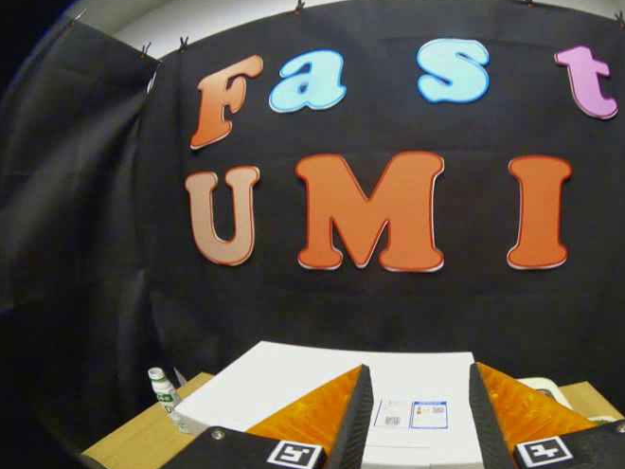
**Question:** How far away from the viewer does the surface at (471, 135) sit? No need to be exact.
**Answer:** 0.58 meters

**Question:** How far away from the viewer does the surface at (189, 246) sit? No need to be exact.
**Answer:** 0.92 meters

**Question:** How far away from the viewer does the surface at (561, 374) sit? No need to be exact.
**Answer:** 0.51 meters

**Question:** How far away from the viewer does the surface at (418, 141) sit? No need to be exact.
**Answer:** 0.63 meters

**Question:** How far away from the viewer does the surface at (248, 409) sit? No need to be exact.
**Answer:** 0.32 meters

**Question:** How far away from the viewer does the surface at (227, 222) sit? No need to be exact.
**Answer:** 0.85 meters

